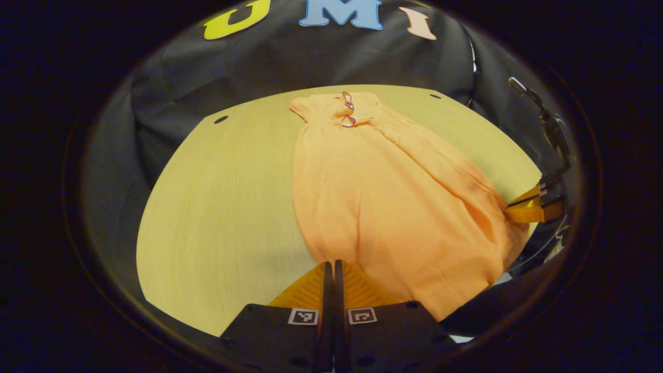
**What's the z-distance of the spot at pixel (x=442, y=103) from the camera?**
17.5 inches

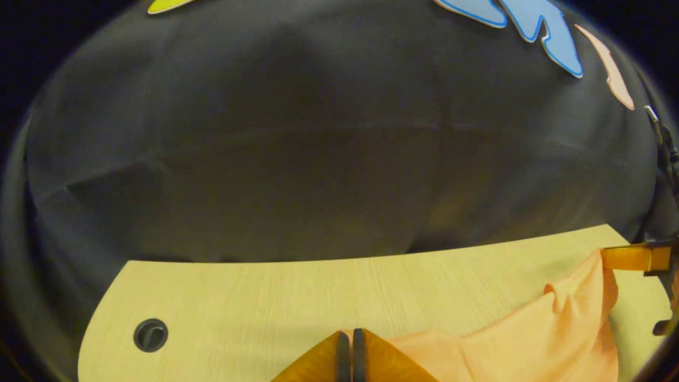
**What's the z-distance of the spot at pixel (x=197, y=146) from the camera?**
8.4 inches

